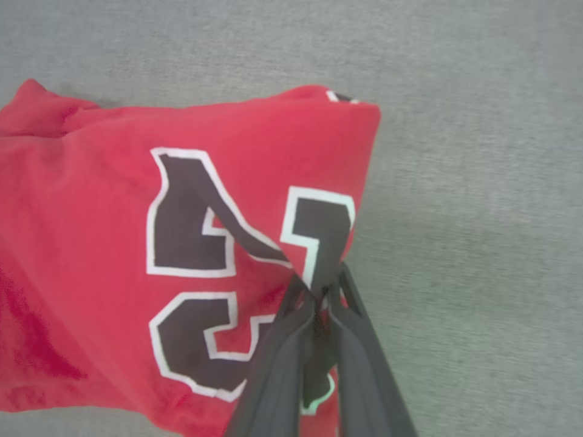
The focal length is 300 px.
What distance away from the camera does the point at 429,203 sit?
157mm

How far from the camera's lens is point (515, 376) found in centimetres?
14.3

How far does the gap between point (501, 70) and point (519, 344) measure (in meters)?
0.153

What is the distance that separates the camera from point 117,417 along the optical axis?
17.8 cm

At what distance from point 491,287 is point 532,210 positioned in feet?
0.157

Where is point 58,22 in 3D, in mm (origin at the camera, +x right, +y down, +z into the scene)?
(-156, -132, 204)

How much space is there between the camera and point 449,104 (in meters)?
0.163

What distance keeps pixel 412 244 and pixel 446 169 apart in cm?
4.6

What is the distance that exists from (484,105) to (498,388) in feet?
0.501

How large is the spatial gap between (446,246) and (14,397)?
245 millimetres

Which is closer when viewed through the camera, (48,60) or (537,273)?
(537,273)

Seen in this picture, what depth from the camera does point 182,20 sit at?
0.624 ft

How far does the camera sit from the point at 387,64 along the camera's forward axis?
0.558 ft

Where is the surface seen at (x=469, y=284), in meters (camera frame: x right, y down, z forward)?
(0.093, 0.035, 0.150)

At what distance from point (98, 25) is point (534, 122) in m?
0.275

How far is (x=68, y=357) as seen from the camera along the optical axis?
14.6cm

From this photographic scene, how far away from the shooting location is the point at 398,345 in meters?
0.153

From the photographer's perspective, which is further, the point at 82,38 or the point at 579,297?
the point at 82,38

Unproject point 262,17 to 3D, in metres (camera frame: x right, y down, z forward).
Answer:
(-0.018, -0.124, 0.184)

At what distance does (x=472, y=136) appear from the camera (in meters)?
0.159
